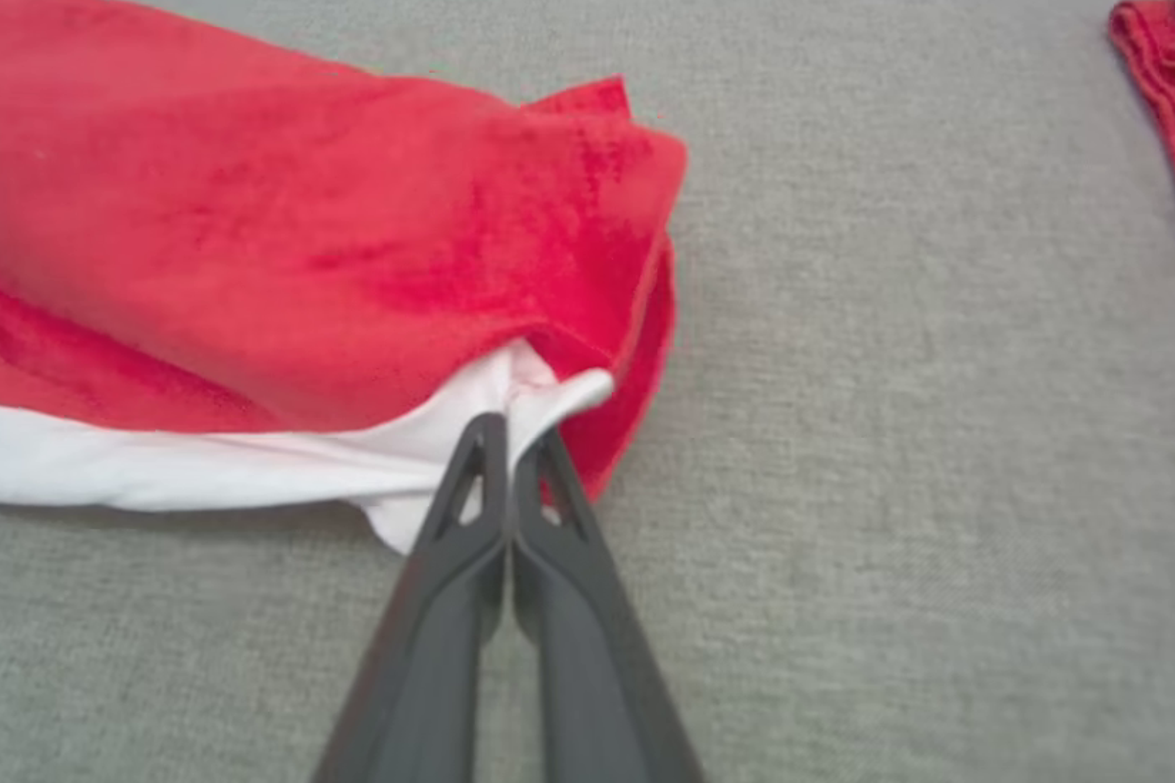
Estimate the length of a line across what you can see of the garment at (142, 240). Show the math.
Actual size: about 11.5 cm
Edges: (108, 506), (171, 15)
Apparent size = sqrt((171 - 108)^2 + (506 - 15)^2) = 495 px
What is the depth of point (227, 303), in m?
0.139
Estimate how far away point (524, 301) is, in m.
0.134
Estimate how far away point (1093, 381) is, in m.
0.141
